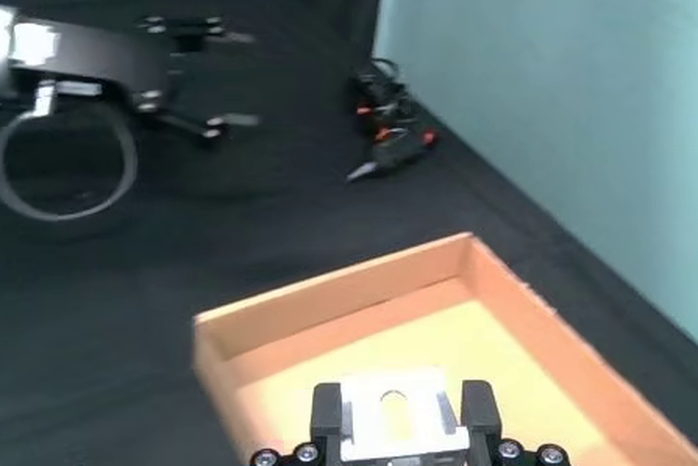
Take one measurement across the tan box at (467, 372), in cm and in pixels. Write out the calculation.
Actual size ≈ 25.9 cm
Opposite edges: (209, 313), (664, 418)
Apparent size = √((664 − 209)² + (418 − 313)²) = 467 px
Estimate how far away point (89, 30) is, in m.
0.386
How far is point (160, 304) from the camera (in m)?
0.386
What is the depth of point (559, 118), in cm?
86.9
